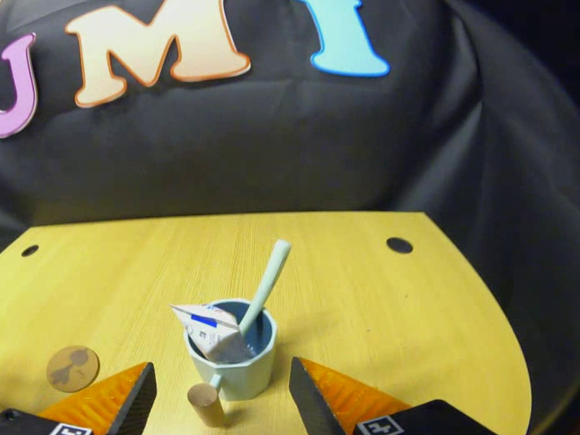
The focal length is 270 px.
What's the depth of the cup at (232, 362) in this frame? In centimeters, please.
16.8 centimeters
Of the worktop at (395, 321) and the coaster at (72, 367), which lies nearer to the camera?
the coaster
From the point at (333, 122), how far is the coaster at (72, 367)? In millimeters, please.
669 millimeters
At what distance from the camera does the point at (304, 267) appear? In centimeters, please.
42.9 centimeters
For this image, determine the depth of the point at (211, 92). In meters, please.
0.481 meters
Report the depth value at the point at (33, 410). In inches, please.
4.5 inches
